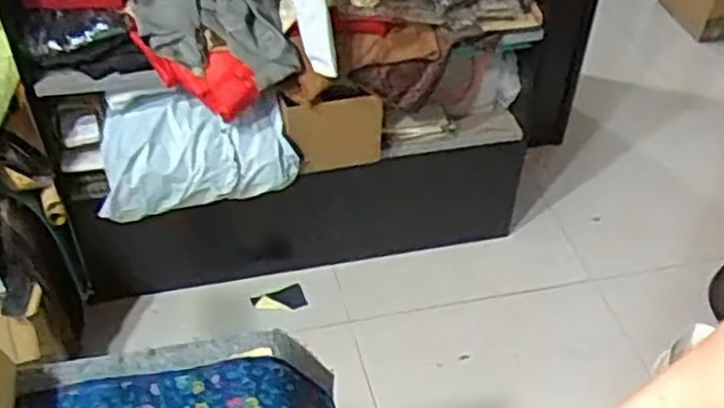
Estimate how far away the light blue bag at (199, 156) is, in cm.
151.3
